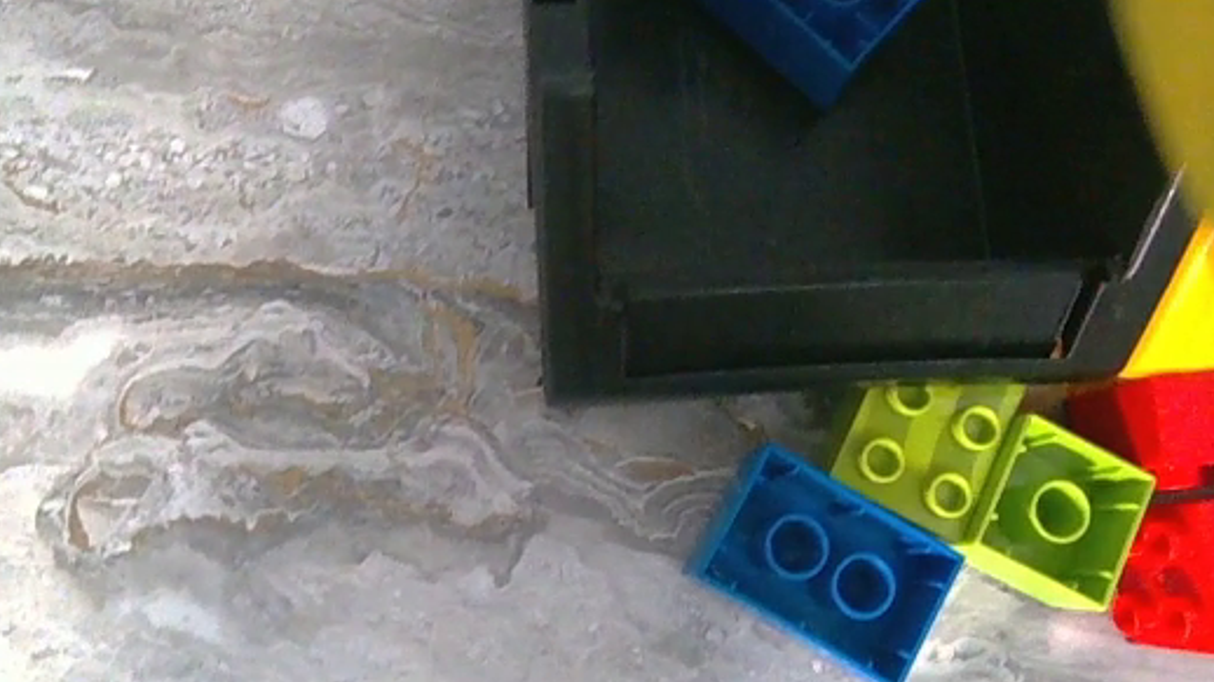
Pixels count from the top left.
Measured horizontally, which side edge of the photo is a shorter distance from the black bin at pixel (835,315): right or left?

right

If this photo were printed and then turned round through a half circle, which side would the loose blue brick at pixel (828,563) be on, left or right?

left

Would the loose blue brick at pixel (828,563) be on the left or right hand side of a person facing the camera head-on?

left

